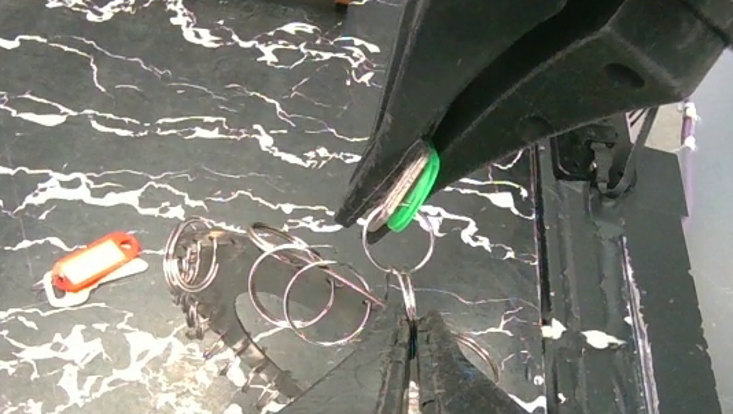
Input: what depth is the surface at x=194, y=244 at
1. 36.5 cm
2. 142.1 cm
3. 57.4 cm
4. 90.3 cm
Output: 1.
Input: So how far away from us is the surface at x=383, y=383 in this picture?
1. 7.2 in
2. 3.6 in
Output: 2.
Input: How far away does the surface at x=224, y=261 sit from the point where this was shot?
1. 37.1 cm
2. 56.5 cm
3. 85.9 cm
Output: 1.
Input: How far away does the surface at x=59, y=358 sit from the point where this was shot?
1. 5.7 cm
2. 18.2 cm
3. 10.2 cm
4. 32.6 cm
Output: 4.
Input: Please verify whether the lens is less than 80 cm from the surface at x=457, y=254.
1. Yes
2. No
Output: 1.
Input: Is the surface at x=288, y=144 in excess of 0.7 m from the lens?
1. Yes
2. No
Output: 2.
